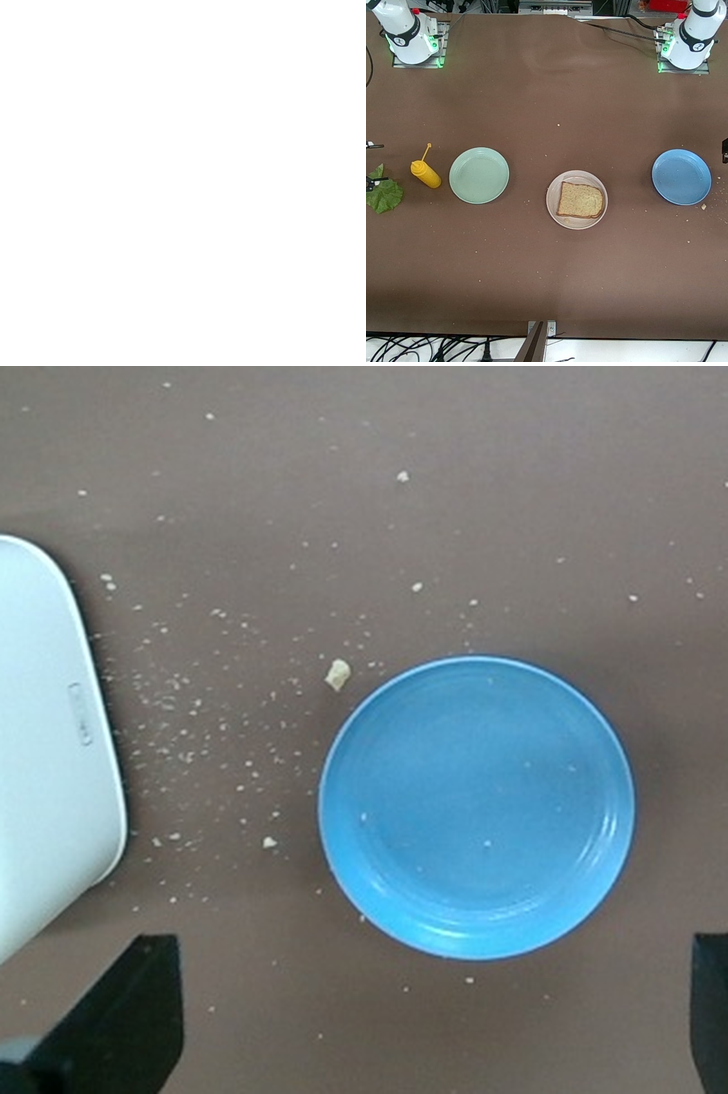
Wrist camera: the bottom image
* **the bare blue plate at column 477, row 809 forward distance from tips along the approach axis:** 38.9cm
